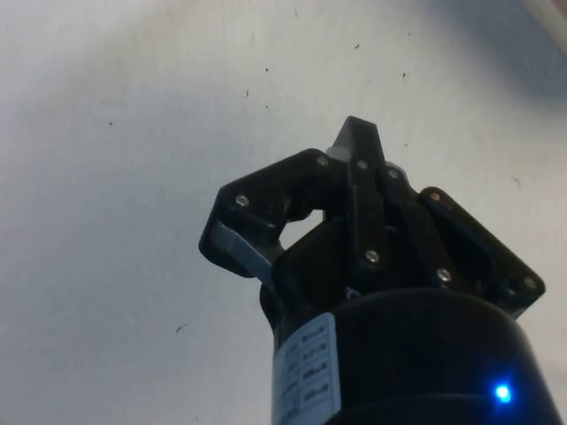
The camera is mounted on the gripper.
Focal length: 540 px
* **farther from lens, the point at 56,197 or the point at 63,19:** the point at 56,197
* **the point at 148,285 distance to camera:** 52.0cm
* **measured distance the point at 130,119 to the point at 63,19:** 8.7cm
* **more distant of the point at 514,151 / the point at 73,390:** the point at 73,390
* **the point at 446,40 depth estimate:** 42.6cm
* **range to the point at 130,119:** 44.8cm
